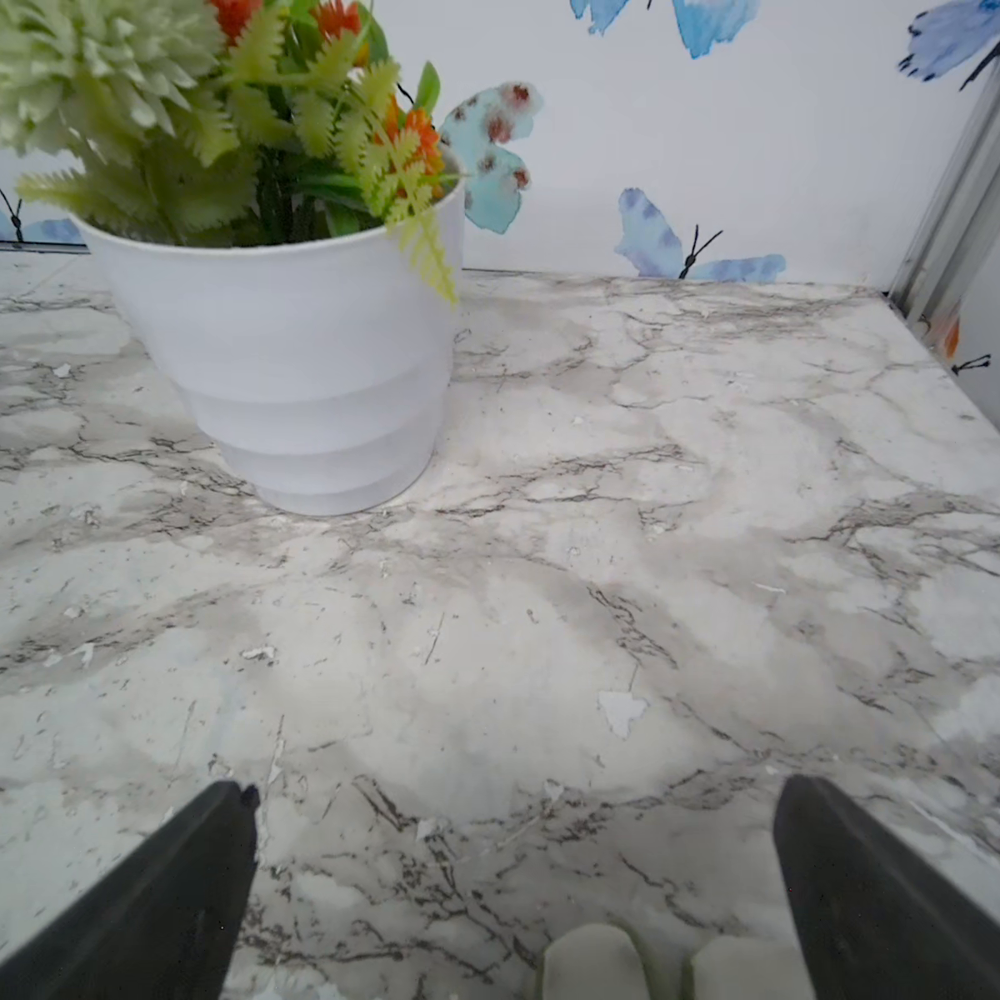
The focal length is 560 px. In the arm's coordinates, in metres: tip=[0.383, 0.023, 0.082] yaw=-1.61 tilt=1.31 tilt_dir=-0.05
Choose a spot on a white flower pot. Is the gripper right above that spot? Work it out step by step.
White flower pot: pixel (301, 338)
Going straight down, the gripper lands at: (491, 937)
Gap right in the image: about -0.062 m
Gap up in the image: about 0.116 m
Image right, in the arm's axes = (cos(yaw), sin(yaw)) = (cos(-1.61), sin(-1.61)) = (-0.039, -0.999)
Image up, in the arm's axes = (-sin(yaw), cos(yaw)) = (0.999, -0.039)
Move = gap right * image right + gap up * image up = -0.062 * (-0.039, -0.999) + 0.116 * (0.999, -0.039) = (0.118, 0.057) m
New position = tip + move = (0.383, 0.023) + (0.118, 0.057) = (0.501, 0.080) m
Length of the move = sqrt(0.118^2 + 0.057^2) = 0.131 m
Lined up (within 0.02 m)? 0.131 >= 0.02, so no
